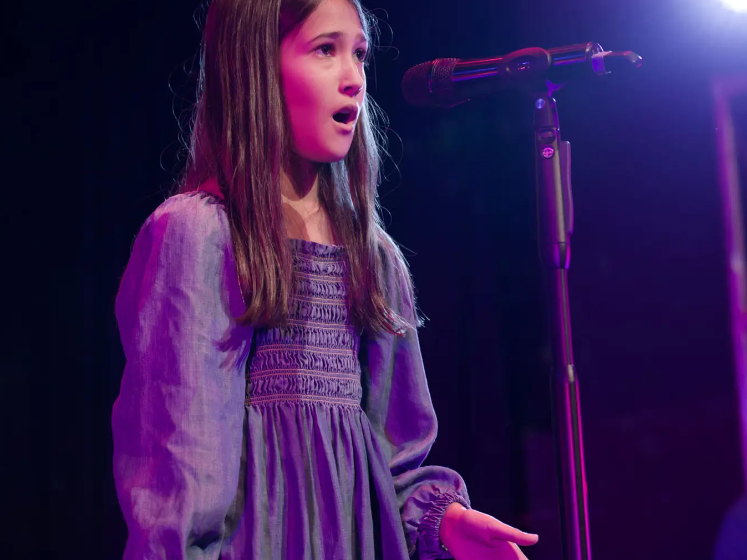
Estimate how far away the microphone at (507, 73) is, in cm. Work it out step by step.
Opposite edges: (401, 88), (641, 59)
True size parallel to the image plane: about 23.3 cm
Apparent size = sqrt((641 - 401)^2 + (88 - 59)^2) = 242 px
Focal length: about 4580 px
Depth = focal length * true size / apparent size = 4580 * 23.3 / 242 = 441.0 cm
